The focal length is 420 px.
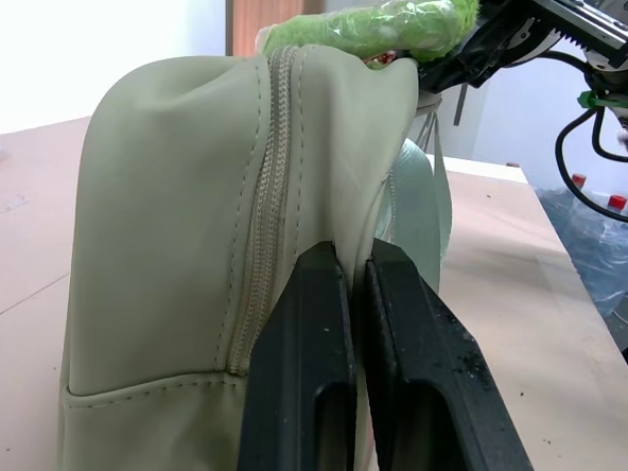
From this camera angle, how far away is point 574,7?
0.578 ft

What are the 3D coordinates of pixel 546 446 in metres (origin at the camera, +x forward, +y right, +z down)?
(0.206, 0.116, 0.105)

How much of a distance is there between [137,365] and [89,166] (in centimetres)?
5.1

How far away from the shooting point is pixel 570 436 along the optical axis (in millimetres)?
213

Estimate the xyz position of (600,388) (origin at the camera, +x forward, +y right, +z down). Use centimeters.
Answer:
(24.8, 17.2, 9.2)

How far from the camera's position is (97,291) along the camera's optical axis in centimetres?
9.9

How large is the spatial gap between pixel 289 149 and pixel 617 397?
0.858 feet

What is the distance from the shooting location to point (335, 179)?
9.0cm

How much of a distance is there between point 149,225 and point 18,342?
0.185 meters

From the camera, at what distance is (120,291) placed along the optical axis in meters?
0.099

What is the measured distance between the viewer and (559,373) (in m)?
0.257

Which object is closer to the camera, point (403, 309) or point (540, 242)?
point (403, 309)

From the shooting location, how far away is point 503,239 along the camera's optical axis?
1.425 ft

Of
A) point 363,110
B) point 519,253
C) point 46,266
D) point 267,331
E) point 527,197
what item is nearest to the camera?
point 267,331

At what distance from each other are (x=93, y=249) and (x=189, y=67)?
0.052m

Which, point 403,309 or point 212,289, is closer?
point 403,309

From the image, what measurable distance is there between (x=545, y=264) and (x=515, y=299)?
0.279 feet

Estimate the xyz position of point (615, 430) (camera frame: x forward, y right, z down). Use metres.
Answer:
(0.220, 0.161, 0.104)

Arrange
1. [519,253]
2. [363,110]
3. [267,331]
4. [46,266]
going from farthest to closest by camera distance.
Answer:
[519,253] > [46,266] > [363,110] > [267,331]

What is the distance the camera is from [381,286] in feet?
0.227

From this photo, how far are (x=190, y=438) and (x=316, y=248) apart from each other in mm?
61

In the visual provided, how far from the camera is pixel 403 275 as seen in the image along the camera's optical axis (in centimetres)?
7.1
